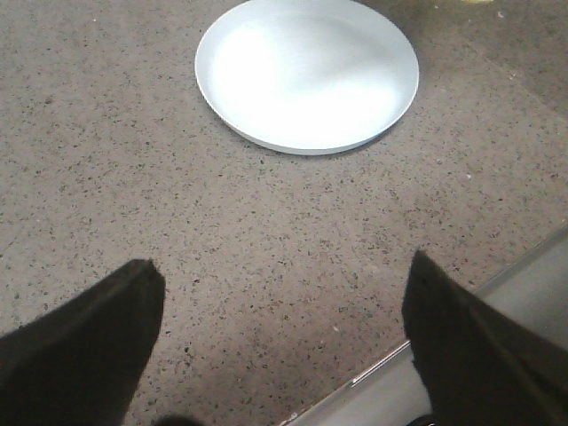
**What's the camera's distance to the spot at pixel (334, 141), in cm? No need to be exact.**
The camera is 34 cm from the spot at pixel (334, 141).

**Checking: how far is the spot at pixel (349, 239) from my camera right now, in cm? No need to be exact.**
It's roughly 30 cm from the lens.

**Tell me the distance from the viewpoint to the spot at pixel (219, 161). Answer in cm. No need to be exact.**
I'd say 33 cm.

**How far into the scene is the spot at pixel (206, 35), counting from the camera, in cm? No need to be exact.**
Around 37 cm.

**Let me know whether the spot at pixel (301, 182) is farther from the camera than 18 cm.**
yes

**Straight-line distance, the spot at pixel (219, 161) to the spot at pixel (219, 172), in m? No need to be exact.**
About 0.01 m, straight-line.

